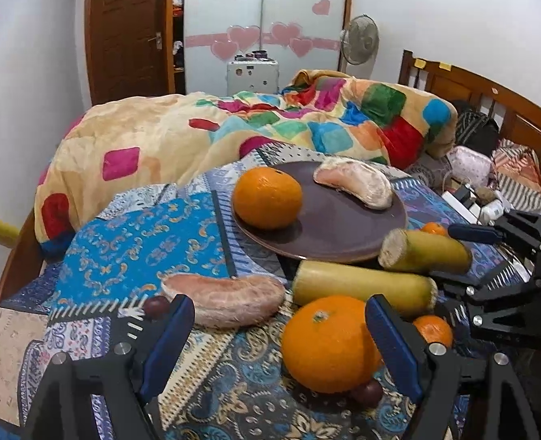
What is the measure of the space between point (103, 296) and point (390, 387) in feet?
0.81

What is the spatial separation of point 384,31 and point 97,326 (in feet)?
7.26

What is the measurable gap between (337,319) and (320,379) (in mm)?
35

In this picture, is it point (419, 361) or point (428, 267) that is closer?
point (419, 361)

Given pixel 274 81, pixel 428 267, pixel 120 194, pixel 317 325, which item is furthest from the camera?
pixel 274 81

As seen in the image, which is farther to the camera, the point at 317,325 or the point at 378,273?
the point at 378,273

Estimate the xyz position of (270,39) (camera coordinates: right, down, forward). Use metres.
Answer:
(-0.016, -1.485, 1.650)

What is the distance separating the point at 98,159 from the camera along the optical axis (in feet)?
1.51

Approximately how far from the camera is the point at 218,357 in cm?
15.1

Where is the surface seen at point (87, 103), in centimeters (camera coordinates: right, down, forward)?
(-190.2, -122.8, 184.5)

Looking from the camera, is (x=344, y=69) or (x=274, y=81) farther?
(x=344, y=69)

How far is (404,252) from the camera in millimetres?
168

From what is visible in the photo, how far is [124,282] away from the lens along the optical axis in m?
0.20

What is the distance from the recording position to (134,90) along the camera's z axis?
6.520 ft

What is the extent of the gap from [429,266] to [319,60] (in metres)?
2.25

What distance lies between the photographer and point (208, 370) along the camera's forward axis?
0.14 metres

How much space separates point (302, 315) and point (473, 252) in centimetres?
24.3

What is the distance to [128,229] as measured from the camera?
0.834 ft

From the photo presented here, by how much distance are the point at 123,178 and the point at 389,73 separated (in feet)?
6.20

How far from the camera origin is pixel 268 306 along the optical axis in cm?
16.9

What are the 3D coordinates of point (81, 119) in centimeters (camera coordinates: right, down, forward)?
(-59.2, -31.9, 56.1)

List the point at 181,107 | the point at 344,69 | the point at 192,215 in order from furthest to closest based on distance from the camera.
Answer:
the point at 344,69, the point at 181,107, the point at 192,215

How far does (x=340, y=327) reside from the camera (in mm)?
119
